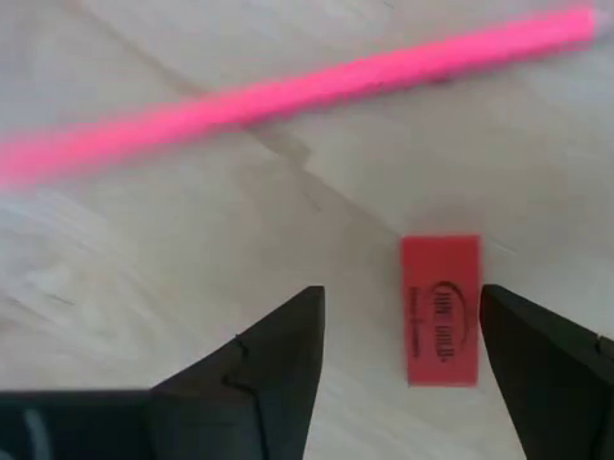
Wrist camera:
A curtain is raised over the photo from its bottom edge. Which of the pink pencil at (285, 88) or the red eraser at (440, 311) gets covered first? the red eraser
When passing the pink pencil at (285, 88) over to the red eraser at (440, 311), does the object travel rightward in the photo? yes
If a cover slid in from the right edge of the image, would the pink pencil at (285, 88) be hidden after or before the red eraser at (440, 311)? after
